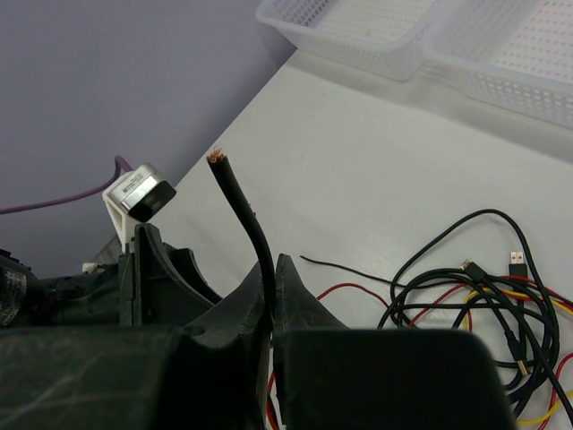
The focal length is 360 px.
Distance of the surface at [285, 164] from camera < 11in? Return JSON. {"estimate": false}
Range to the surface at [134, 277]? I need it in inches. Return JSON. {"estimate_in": 9.5}
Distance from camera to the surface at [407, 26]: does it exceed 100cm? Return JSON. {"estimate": false}
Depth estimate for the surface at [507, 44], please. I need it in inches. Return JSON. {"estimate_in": 19.2}
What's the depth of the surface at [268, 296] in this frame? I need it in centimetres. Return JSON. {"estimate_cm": 9.9}
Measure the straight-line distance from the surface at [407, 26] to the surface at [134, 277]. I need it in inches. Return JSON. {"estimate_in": 23.3}
